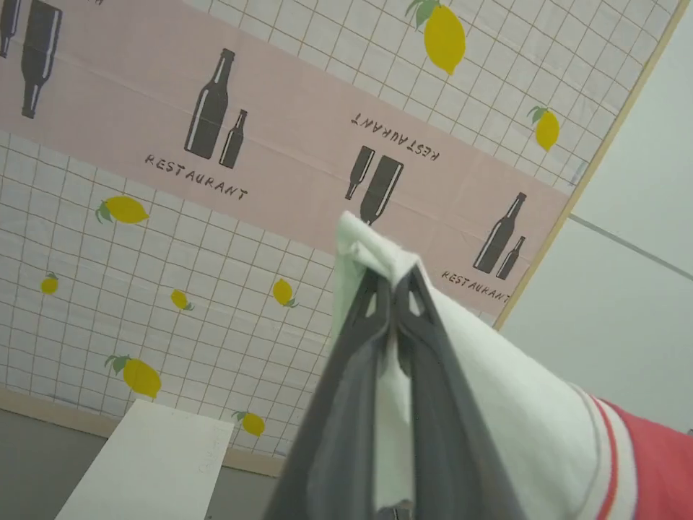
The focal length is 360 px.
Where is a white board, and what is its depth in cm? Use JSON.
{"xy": [147, 469], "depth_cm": 65.5}
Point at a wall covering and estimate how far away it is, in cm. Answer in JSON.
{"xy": [133, 238], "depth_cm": 65.7}
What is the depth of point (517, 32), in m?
0.631
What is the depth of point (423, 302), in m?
0.096
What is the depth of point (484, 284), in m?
0.789
